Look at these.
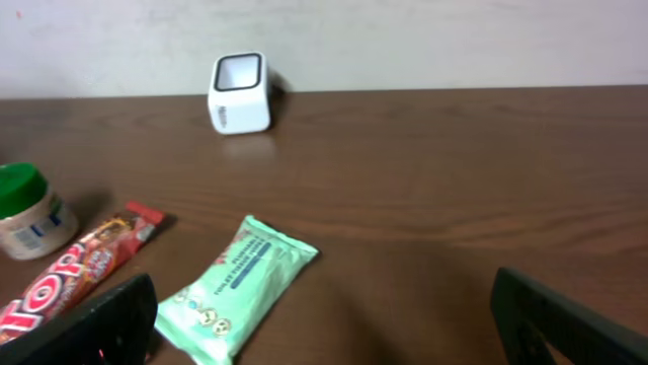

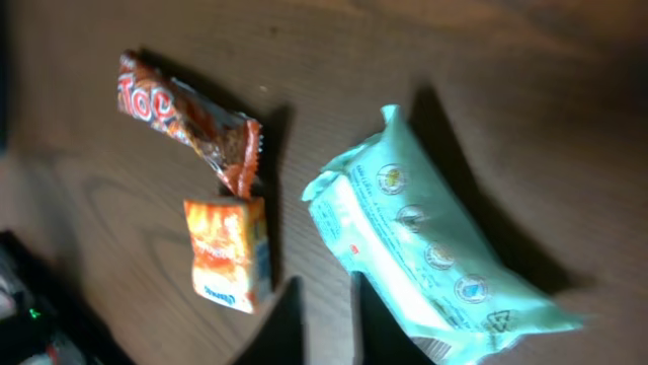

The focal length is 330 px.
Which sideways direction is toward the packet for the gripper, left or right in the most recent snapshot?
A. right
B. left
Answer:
B
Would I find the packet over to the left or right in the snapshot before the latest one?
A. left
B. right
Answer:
A
